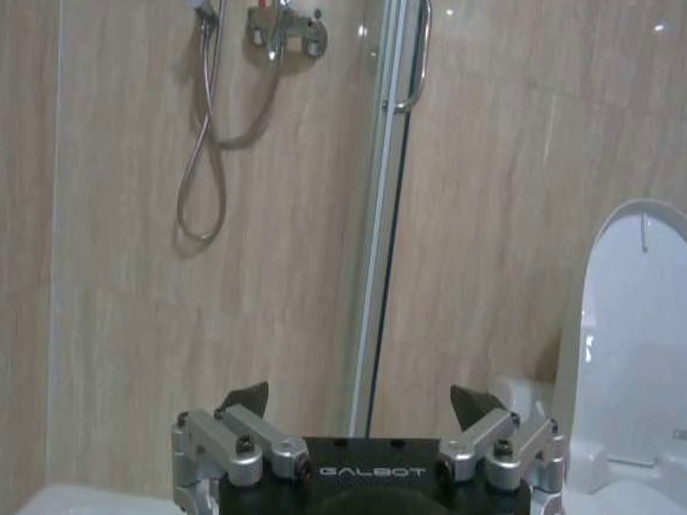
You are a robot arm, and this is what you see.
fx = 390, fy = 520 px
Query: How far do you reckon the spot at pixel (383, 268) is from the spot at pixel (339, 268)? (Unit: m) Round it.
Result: Close to 0.37 m.
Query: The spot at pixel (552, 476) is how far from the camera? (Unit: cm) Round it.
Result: Its depth is about 15 cm.
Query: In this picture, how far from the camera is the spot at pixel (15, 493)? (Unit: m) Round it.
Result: About 0.94 m.
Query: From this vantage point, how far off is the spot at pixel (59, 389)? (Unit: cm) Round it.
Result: That's 103 cm.
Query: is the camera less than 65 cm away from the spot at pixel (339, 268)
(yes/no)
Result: no
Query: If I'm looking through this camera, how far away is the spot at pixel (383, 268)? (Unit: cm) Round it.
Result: 70 cm from the camera.
